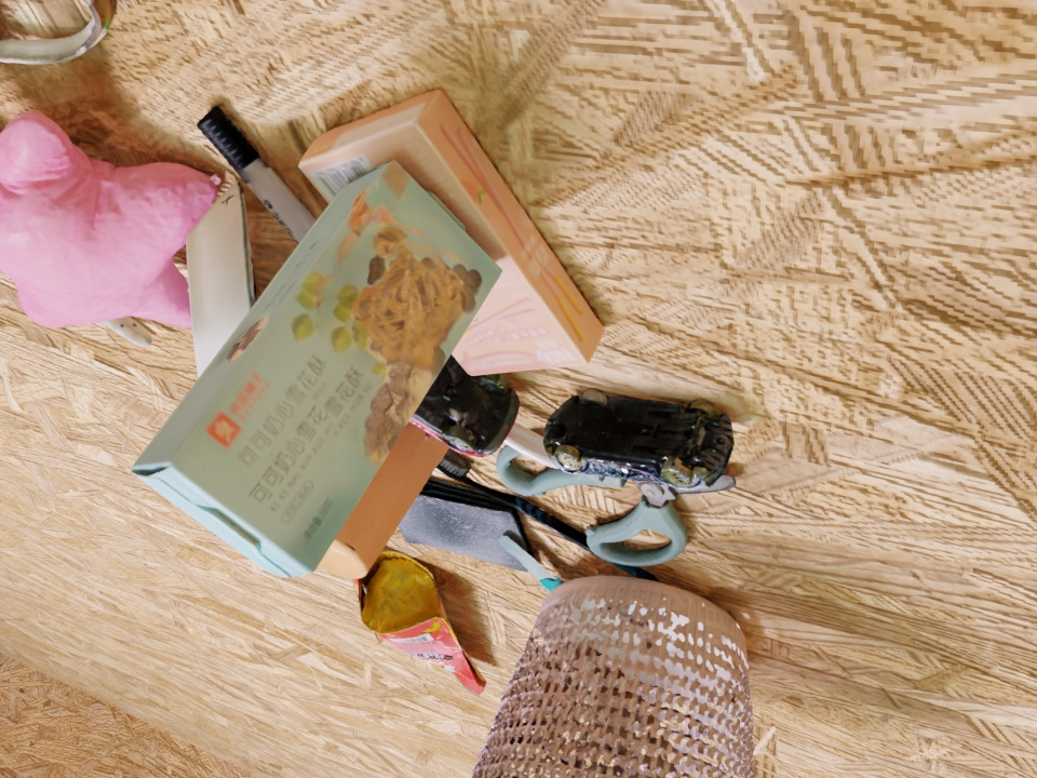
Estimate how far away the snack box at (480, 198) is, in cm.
49.5
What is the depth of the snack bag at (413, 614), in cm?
95.7
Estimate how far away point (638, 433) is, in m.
0.524
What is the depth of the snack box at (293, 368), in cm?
42.9
